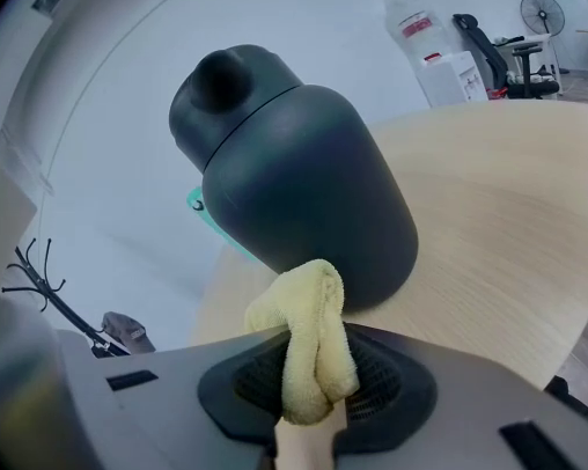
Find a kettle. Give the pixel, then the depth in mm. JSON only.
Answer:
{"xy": [304, 170], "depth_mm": 86}

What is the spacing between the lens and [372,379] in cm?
6.9

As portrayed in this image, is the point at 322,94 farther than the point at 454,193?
No

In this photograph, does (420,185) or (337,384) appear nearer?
(337,384)

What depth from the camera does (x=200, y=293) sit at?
3.873ft

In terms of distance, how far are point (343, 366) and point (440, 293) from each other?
0.098 metres

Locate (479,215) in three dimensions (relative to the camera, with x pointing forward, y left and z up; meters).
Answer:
(0.118, -0.181, 0.020)

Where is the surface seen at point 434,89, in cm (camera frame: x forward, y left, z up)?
(73.2, -87.4, 96.3)

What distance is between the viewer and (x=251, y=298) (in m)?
0.352

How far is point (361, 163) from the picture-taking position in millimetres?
94

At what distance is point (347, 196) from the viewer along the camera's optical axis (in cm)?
9.6

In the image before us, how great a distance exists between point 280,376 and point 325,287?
0.061m

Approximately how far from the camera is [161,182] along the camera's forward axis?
0.895m

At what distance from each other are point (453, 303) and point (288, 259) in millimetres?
130

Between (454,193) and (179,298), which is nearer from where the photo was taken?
(454,193)

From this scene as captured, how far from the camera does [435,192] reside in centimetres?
18.2

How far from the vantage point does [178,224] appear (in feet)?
3.259

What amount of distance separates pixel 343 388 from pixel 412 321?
0.258ft
